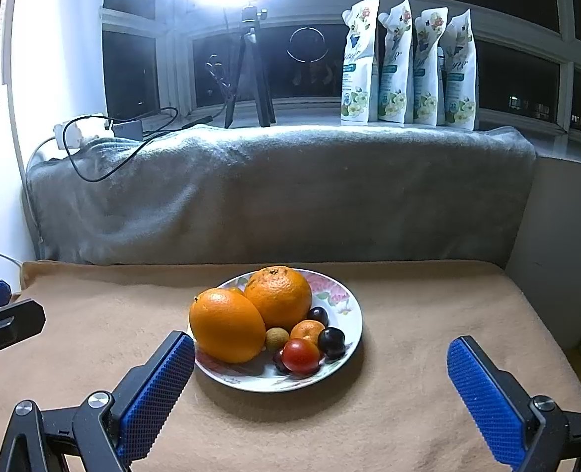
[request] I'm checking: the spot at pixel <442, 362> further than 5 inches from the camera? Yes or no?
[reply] Yes.
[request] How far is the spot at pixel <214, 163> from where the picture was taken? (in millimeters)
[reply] It's roughly 352 millimeters from the lens.
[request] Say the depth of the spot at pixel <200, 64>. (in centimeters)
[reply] Roughly 102.1 centimeters from the viewpoint.
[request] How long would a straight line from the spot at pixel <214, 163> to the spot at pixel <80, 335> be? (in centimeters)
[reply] It comes to 28.9 centimeters.
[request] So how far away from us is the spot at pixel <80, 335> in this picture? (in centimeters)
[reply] It's 32.2 centimeters away.
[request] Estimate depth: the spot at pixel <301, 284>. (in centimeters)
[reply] Roughly 31.0 centimeters.
